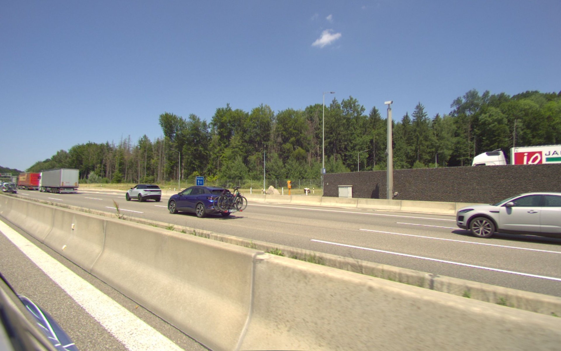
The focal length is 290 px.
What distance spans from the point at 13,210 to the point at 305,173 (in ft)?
213

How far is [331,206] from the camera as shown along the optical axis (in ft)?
83.4

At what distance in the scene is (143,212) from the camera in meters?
18.4

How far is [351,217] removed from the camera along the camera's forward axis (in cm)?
1717

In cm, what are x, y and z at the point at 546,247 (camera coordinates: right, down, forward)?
(810, 213, 872)

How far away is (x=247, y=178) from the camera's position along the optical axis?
248 ft

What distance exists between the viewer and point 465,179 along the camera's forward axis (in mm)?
22264

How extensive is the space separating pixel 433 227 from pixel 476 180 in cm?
1192

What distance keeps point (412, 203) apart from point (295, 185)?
162ft

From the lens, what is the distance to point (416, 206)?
20982 mm

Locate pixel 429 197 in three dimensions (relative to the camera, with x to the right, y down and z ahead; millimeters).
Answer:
(12572, 1857, 23908)

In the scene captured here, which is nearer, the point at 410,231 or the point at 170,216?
the point at 410,231

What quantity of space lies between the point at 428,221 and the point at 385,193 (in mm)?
10903

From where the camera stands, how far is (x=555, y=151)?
21.2 meters

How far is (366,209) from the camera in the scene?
23.2 m

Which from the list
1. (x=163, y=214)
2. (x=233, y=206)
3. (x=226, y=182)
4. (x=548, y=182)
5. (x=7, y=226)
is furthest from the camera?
(x=226, y=182)

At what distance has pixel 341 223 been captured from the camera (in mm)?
14211

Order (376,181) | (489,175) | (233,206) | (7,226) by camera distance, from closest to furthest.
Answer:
(7,226) < (233,206) < (489,175) < (376,181)

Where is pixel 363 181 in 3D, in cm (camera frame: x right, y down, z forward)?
(846, 63, 2826)

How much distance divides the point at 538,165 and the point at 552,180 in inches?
46.4

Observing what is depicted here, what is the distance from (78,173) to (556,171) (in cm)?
5645

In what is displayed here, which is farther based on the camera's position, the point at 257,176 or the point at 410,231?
the point at 257,176

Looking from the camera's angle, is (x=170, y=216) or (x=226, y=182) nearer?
(x=170, y=216)
